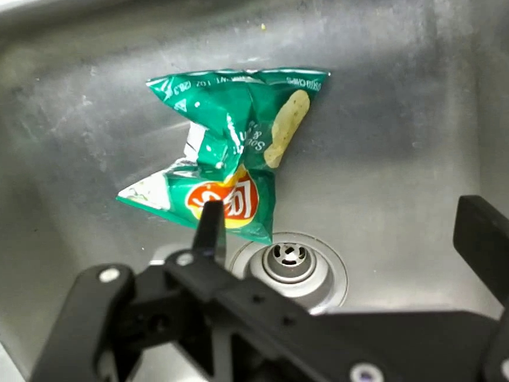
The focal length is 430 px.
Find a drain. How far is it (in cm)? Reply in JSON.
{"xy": [298, 265], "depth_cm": 43.5}
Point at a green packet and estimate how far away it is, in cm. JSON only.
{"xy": [244, 107], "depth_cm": 28.2}
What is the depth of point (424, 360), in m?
0.08
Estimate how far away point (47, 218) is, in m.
0.37
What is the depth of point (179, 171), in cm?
31.0
